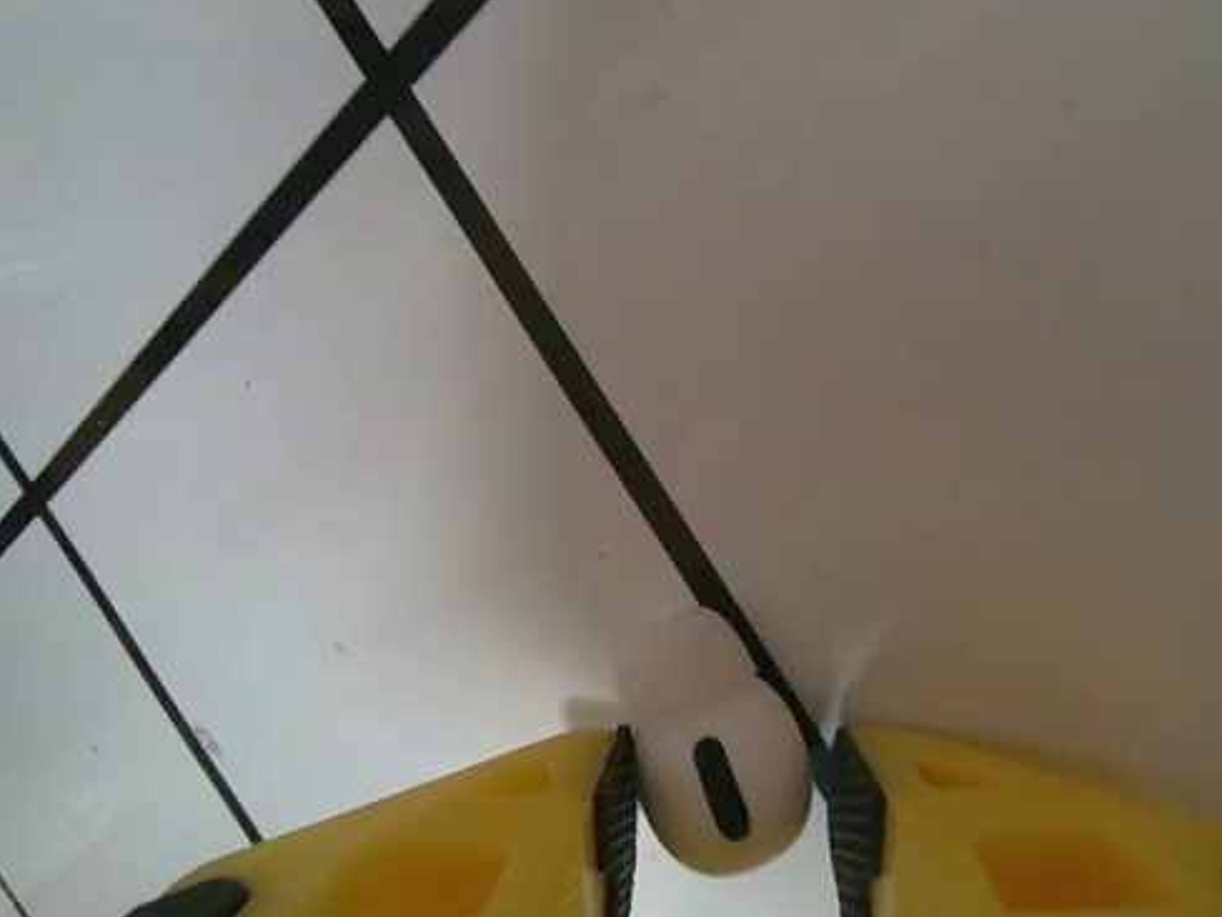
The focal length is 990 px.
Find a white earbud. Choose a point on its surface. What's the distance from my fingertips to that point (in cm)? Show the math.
Where the fingertips would meet: at (739, 776), depth ≈ 9.3 cm
White earbud: at (722, 757), depth ≈ 8.5 cm
Forward = object depth - fingertip depth = 8.5 - 9.3 = -0.8 cm
Right of the fingertips ≈ -0.2 cm
Down from the fingertips ≈ -0.5 cm
Distance = √(forward² + right² + down²) = √((-0.8)² + (-0.2)² + (-0.5)²) = 1.0 cm
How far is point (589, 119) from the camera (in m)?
0.083
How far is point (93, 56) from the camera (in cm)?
10.9
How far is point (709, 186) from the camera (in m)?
0.080
